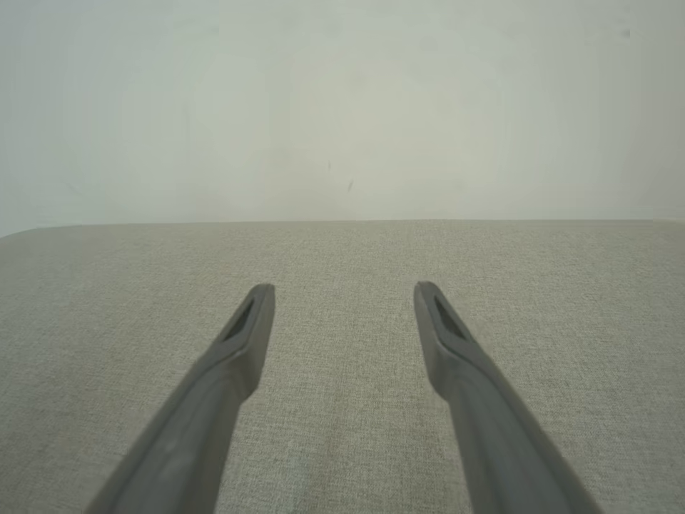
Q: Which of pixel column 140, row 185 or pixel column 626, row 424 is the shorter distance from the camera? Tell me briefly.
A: That would be pixel column 626, row 424.
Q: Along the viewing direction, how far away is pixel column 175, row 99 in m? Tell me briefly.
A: Close to 0.638 m.
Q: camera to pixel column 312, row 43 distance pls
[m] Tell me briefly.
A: Somewhere near 0.557 m.
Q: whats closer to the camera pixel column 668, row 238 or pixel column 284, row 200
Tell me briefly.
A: Looks like pixel column 668, row 238.
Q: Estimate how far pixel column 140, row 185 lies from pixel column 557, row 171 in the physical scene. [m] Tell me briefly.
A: The distance is about 0.763 m.
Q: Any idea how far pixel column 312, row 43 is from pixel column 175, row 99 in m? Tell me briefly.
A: About 0.261 m.
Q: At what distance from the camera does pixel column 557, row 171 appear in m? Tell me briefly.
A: Maybe 0.556 m.
